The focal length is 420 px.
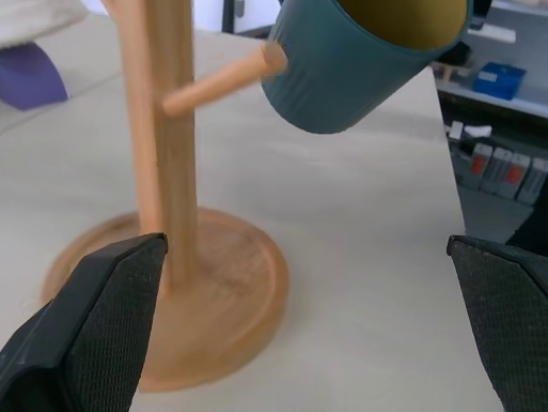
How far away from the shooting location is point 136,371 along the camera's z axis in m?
0.080

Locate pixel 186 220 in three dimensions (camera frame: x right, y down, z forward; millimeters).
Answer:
(-42, 7, 203)

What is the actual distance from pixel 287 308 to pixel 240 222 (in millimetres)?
68

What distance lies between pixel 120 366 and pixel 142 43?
117 mm

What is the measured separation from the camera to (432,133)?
1.517 ft

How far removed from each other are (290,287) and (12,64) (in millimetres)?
342

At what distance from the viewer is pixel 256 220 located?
29.7cm

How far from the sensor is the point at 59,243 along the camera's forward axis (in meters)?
0.260

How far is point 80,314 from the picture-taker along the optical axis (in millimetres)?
64

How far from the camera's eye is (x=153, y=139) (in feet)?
0.557

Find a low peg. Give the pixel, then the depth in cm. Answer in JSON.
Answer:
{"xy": [217, 86], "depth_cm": 13.7}

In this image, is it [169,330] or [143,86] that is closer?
[143,86]

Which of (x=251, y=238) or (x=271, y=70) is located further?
(x=251, y=238)

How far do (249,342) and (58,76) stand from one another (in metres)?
0.357

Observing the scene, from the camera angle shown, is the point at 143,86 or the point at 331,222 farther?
the point at 331,222

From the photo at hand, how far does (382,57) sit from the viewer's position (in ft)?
0.553

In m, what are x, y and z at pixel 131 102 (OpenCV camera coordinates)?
(-0.056, -0.041, 0.166)

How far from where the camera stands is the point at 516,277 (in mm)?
75
